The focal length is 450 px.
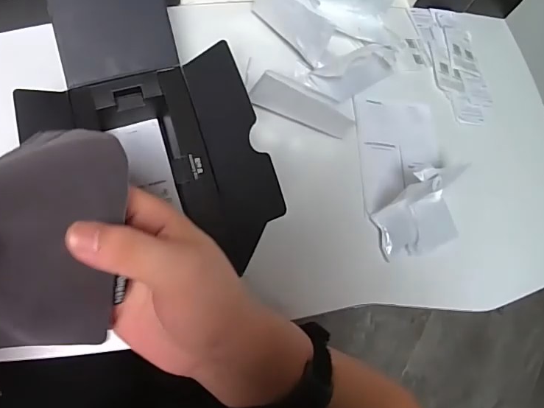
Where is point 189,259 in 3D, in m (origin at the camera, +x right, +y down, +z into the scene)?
(-0.039, 0.026, 0.212)

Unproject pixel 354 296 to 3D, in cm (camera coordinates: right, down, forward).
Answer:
(8.1, 8.4, 41.7)

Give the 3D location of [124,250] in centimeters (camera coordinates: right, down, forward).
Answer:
(-6.6, 2.1, 19.5)

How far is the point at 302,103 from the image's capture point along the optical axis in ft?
1.315

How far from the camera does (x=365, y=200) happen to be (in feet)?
1.443

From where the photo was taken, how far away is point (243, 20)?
18.28 inches

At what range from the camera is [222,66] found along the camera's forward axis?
341mm

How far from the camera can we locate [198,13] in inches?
17.90

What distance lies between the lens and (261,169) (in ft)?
1.073

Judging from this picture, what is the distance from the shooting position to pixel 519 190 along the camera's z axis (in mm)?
508

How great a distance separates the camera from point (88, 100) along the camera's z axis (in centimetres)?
33.9

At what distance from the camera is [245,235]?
1.100 feet
